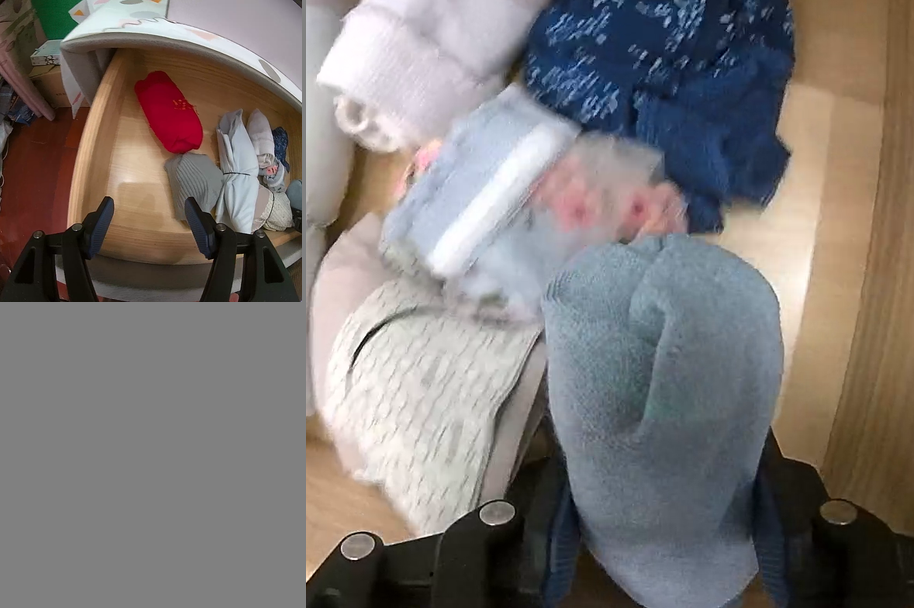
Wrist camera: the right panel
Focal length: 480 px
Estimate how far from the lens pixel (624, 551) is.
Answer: 8 centimeters
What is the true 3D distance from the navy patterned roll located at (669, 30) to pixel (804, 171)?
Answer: 7 centimeters
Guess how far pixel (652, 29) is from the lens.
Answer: 12 centimeters
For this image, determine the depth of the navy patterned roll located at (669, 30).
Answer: 12 centimeters
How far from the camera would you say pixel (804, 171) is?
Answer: 16 centimeters
